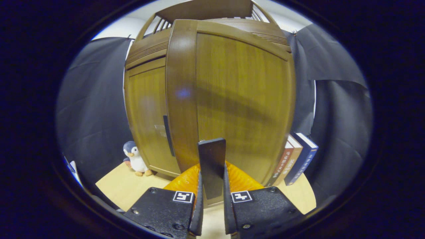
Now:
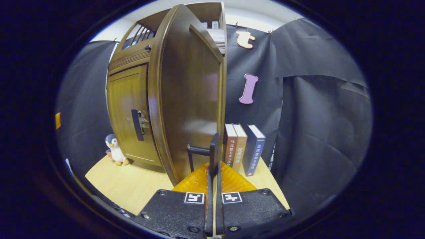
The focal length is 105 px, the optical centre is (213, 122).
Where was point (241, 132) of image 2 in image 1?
[295, 143]
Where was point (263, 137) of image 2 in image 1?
[316, 147]
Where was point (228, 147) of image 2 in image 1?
[282, 159]
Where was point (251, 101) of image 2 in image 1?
hidden
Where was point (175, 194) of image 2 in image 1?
on the gripper
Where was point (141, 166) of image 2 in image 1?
[166, 178]
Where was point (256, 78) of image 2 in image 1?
hidden
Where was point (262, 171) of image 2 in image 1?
[301, 180]
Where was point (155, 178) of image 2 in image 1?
hidden
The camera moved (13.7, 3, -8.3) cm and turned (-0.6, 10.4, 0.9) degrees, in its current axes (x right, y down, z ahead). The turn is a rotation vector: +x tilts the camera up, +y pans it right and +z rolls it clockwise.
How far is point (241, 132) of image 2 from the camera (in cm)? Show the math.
In image 1: (295, 143)
Lens distortion: too large to triangulate
Depth: about 45.5 cm
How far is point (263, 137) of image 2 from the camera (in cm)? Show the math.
In image 1: (316, 147)
Lens distortion: too large to triangulate
Depth: about 39.7 cm
